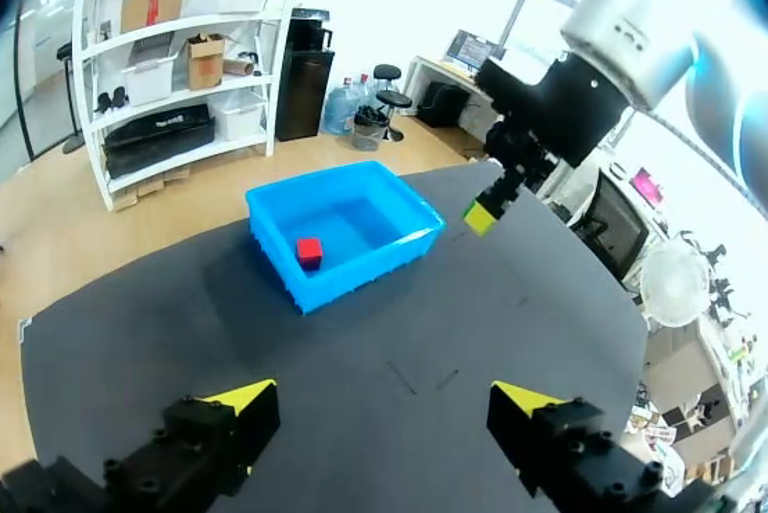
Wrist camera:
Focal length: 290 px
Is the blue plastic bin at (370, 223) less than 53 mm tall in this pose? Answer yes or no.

no

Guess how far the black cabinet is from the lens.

approx. 1471 mm

